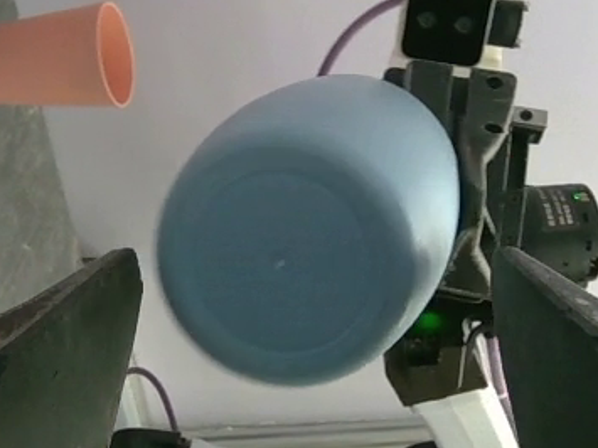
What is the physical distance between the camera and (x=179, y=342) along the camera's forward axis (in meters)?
0.923

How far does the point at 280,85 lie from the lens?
28.67 inches

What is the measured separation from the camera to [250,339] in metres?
0.132

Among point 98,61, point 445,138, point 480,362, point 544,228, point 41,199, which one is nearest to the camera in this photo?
point 445,138

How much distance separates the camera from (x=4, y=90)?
0.539 m

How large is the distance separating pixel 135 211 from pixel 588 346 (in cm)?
76.4

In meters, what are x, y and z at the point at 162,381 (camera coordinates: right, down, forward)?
(-0.192, 0.221, 0.956)

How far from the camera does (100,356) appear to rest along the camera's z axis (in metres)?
0.123

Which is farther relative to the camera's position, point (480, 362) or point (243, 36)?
point (243, 36)

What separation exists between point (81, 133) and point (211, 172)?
27.13 inches

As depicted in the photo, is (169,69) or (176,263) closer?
(176,263)

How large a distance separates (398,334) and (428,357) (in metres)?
0.276

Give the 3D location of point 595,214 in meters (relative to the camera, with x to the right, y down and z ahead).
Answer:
(0.161, -0.005, 0.351)

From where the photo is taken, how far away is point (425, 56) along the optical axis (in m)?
0.322

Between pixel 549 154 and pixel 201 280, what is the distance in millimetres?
690

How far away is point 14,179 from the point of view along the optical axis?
0.629 metres

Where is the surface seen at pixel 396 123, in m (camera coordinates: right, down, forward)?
(0.023, -0.024, 0.155)

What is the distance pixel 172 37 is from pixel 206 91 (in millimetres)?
69

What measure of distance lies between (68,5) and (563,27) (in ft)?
1.738

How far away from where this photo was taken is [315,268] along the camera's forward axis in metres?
0.127

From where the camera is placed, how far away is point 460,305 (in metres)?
0.382

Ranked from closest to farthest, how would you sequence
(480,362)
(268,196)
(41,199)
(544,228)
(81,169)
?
(268,196)
(544,228)
(480,362)
(41,199)
(81,169)

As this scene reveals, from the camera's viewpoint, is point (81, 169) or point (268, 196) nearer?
point (268, 196)
